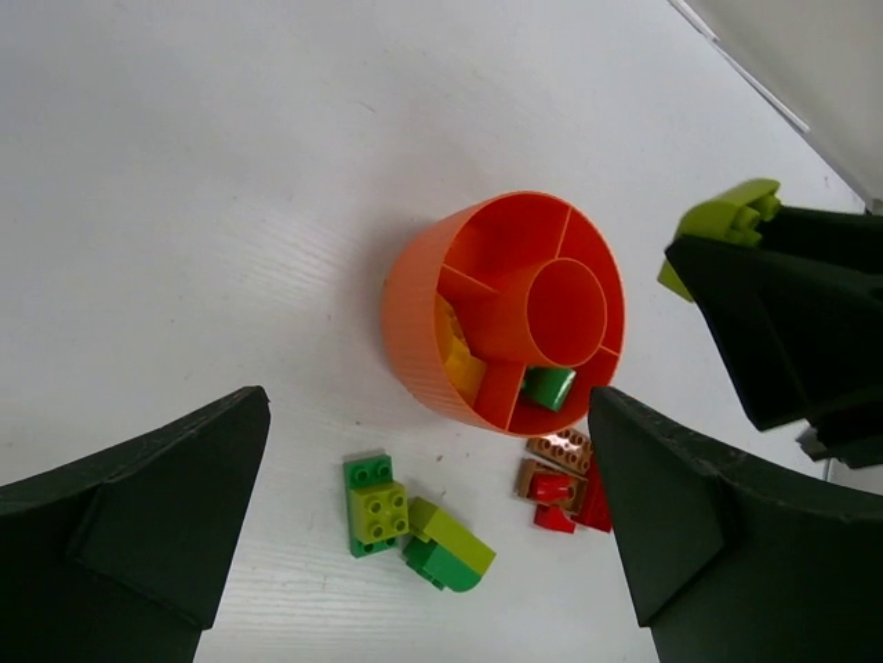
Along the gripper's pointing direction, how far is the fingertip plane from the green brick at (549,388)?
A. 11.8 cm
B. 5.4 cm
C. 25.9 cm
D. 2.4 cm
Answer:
A.
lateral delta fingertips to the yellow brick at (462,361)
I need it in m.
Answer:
0.017 m right
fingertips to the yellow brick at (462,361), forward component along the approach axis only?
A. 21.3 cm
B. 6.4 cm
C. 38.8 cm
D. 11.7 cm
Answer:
D.
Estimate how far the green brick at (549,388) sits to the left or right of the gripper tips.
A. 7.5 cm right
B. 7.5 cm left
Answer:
A.
